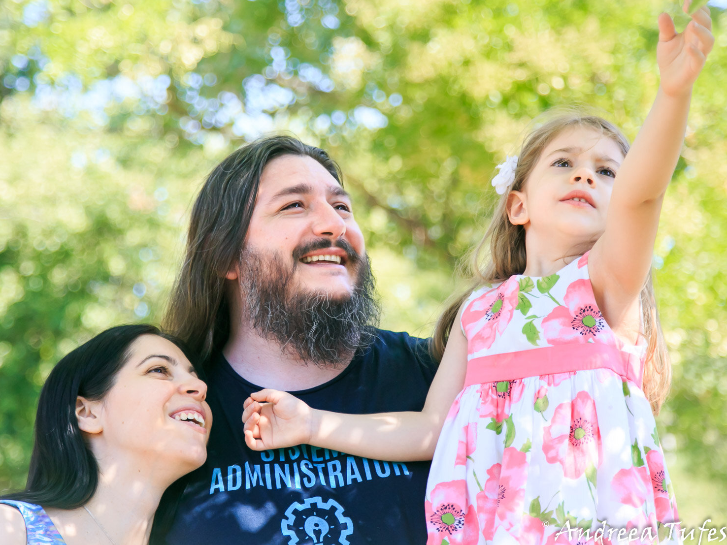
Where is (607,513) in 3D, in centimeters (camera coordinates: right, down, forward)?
(61, 60, 198)

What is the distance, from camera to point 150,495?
7.96 ft

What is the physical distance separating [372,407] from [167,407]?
0.68 m

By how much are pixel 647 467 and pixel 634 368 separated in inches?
10.4

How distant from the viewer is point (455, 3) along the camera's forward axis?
5628mm

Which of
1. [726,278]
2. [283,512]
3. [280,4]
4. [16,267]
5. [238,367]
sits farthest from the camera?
[16,267]

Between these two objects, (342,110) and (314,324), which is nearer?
(314,324)

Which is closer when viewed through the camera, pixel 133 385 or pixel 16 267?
pixel 133 385

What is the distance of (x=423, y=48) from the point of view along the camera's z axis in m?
5.82

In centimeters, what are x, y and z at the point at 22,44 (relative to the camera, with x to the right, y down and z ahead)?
(-252, -169, 574)

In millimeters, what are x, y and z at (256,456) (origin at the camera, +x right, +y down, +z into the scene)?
(-345, 592, 2522)

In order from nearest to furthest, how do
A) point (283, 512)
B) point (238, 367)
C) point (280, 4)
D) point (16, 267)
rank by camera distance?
point (283, 512) → point (238, 367) → point (280, 4) → point (16, 267)

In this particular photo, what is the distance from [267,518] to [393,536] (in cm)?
38

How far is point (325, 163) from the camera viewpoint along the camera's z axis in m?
3.29

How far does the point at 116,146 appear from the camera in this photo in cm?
745

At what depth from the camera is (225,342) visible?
3.04m

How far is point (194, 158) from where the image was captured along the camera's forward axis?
25.8 ft

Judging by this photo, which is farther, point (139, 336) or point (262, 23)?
point (262, 23)

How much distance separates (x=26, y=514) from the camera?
2234 mm

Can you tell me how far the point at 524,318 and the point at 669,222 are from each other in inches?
122

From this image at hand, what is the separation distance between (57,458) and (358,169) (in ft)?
19.5

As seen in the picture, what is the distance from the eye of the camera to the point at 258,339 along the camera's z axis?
2.90m

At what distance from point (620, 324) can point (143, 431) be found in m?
1.45
